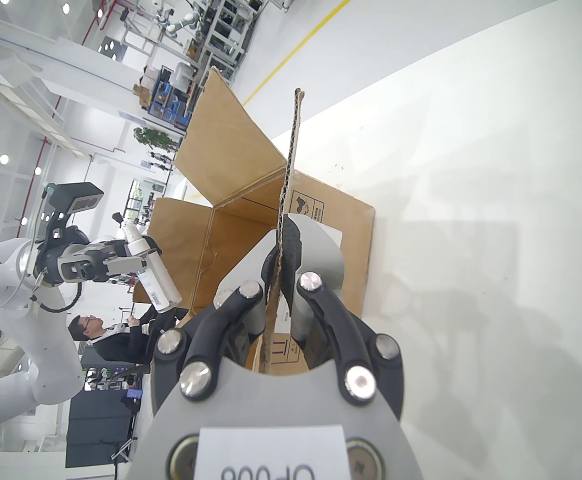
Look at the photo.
Which one is deeper in the image, the surface at (307,230) or the surface at (206,246)? Format: JSON
Answer: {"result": "surface at (206,246)"}
I'm trying to figure out if the surface at (99,146) or the surface at (231,228) is closer to the camera. Which? Format: JSON
Answer: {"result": "surface at (231,228)"}
Which object lies further away from the lens, the surface at (383,150) or the surface at (285,91)? Format: JSON
Answer: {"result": "surface at (285,91)"}
